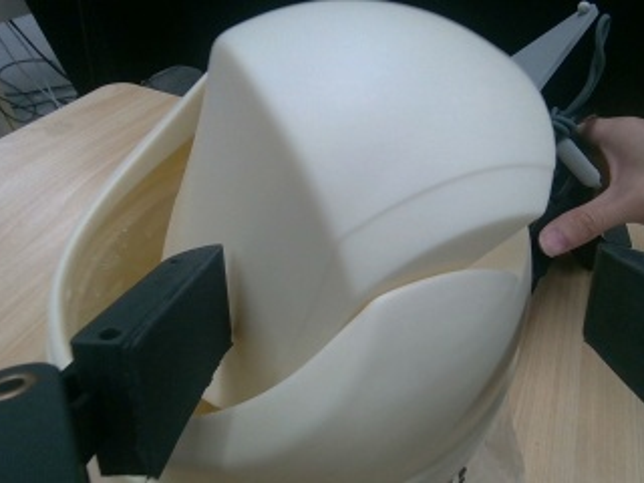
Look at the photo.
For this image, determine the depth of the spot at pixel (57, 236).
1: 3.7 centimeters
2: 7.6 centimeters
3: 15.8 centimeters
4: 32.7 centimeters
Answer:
4
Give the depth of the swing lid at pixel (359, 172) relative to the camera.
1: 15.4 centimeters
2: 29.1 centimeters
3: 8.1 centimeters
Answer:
3
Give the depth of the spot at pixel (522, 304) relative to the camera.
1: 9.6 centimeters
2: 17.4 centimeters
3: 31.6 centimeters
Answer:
1
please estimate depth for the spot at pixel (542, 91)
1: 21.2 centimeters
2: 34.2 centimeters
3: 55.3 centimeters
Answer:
1
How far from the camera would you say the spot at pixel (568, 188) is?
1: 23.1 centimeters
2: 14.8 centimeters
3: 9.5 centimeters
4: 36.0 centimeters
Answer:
1
